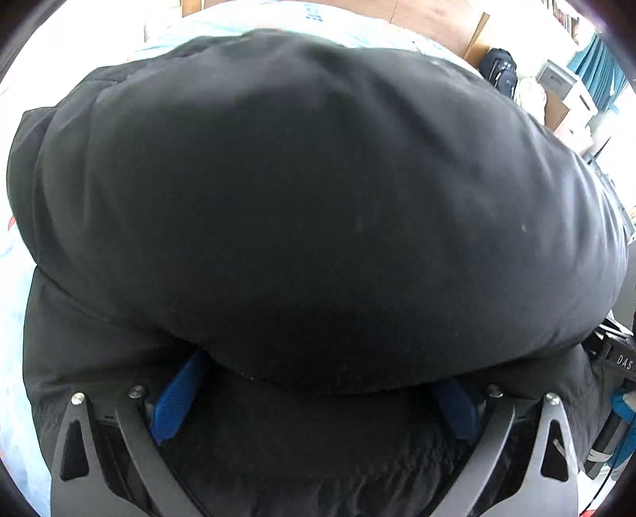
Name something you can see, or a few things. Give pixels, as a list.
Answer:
- large black padded jacket [303,190]

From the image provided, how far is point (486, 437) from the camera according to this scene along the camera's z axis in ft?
0.152
